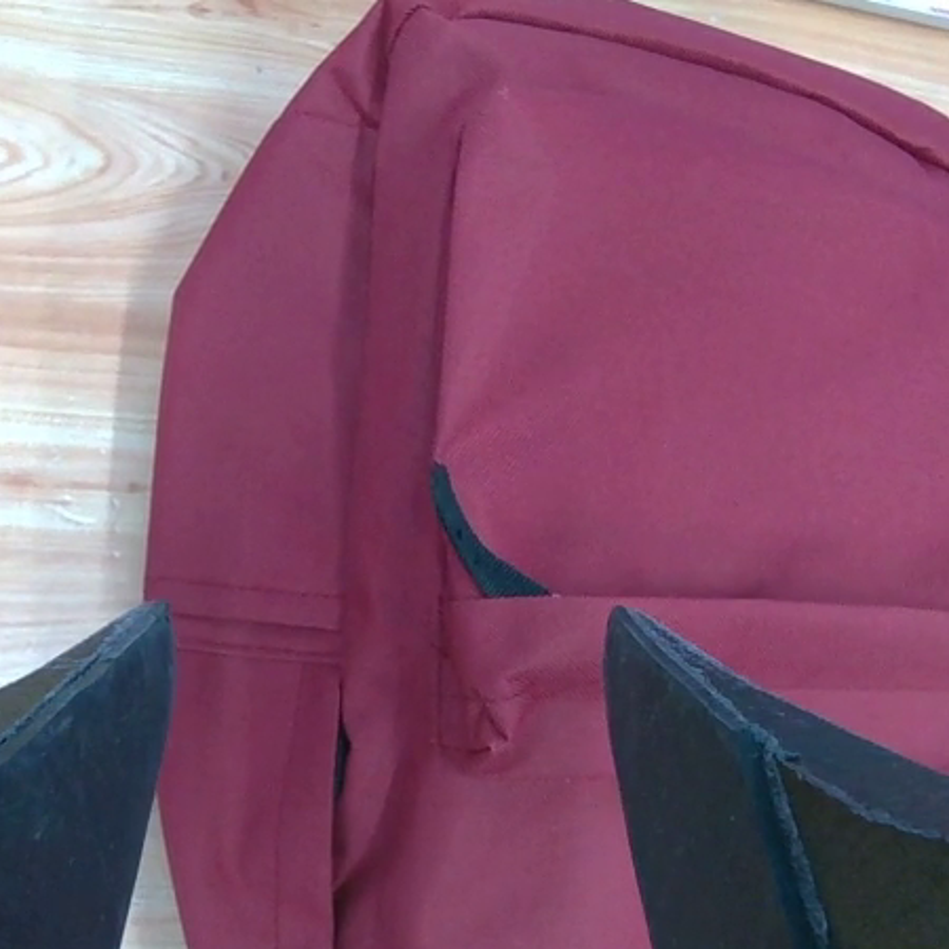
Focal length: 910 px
How much farther forward along the gripper's pointing direction is the red fabric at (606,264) than the fingertips? A rough figure will do. Answer: approx. 13 centimeters
The red fabric: left or right of the hand? Answer: right
